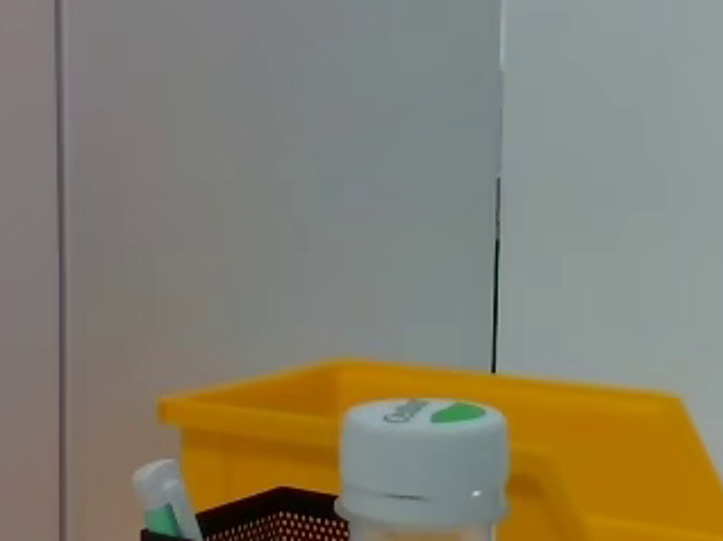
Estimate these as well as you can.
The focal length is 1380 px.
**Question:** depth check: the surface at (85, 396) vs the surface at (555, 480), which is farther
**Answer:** Of the surface at (85, 396) and the surface at (555, 480), the one with the larger depth is the surface at (85, 396).

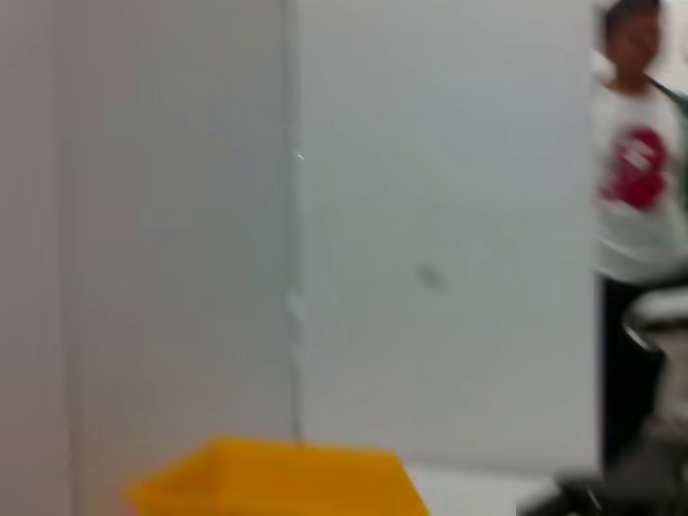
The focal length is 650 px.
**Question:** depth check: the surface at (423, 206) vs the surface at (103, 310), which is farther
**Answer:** Of the surface at (423, 206) and the surface at (103, 310), the one with the larger depth is the surface at (423, 206).

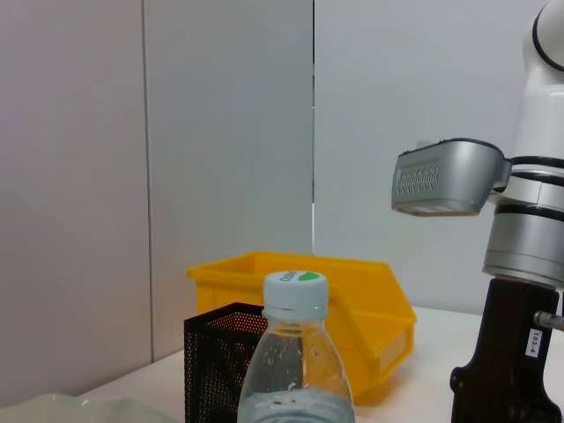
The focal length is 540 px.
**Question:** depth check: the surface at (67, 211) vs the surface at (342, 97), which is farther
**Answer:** Of the surface at (67, 211) and the surface at (342, 97), the one with the larger depth is the surface at (342, 97).

